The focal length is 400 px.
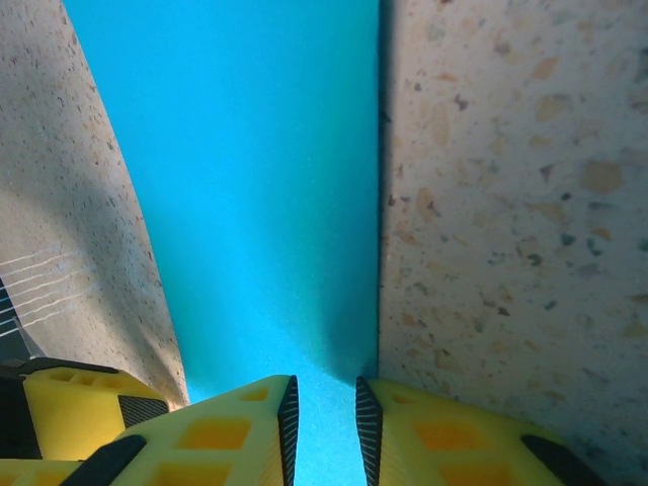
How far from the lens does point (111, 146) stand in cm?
14.1

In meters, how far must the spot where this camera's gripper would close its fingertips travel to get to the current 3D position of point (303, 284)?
0.027

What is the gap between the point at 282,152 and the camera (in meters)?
0.082

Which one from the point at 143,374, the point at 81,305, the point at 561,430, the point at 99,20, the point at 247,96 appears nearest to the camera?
the point at 561,430

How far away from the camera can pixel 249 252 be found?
4.09 inches

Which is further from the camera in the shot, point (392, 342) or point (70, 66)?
point (70, 66)

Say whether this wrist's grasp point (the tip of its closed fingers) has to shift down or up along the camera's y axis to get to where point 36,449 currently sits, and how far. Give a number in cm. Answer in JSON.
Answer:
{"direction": "down", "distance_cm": 5.4}

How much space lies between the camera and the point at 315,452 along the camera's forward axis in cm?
11.8

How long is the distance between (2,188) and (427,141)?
14.73 inches

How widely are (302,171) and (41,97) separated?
16.2 centimetres

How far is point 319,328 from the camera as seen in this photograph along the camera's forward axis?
95mm

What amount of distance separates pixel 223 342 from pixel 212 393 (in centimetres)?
3.7

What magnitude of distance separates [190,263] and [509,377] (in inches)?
3.95

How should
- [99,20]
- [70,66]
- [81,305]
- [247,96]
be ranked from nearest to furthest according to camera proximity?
1. [247,96]
2. [99,20]
3. [70,66]
4. [81,305]

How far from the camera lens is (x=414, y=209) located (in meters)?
0.067

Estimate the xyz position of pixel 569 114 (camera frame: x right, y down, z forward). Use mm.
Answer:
(29, -16, 47)

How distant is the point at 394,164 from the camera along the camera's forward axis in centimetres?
6.6

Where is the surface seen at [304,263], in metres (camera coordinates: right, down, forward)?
(-0.005, 0.004, 0.090)

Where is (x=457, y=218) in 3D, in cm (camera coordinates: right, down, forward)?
(2.1, -0.5, 6.2)

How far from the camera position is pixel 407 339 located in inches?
3.07

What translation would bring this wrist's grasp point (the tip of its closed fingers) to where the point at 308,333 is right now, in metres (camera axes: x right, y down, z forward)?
(-0.006, -0.013, 0.006)

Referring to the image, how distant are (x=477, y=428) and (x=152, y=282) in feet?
0.446

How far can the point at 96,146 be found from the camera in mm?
151

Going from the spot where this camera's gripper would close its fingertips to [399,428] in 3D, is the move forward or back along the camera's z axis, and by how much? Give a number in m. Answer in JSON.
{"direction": "back", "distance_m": 0.028}

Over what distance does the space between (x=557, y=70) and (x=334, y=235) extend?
0.047m

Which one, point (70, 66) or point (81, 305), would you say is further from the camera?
point (81, 305)

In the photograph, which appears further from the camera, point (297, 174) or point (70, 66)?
point (70, 66)
